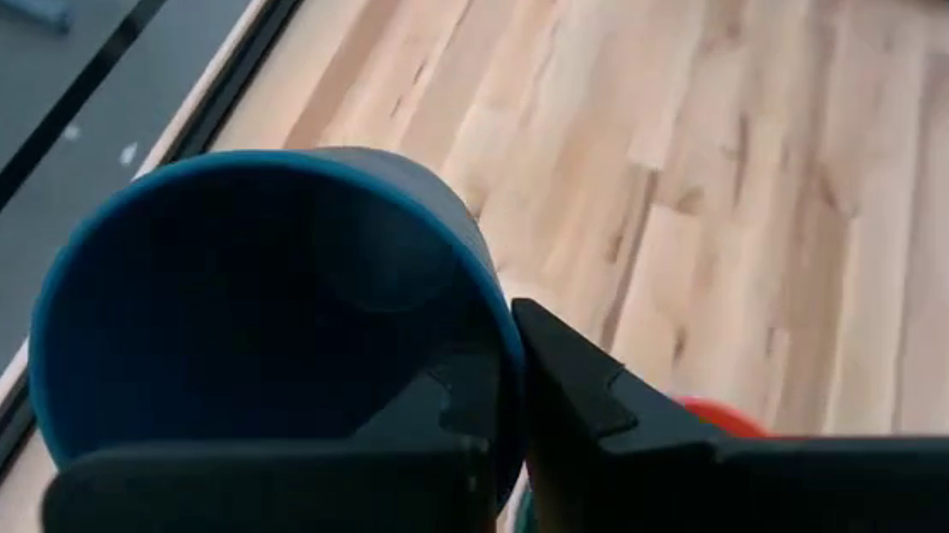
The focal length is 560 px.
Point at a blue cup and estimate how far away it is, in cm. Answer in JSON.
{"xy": [259, 290], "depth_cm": 15.2}
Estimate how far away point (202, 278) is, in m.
0.129
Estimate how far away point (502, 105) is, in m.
0.494
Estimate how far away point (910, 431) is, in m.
0.424
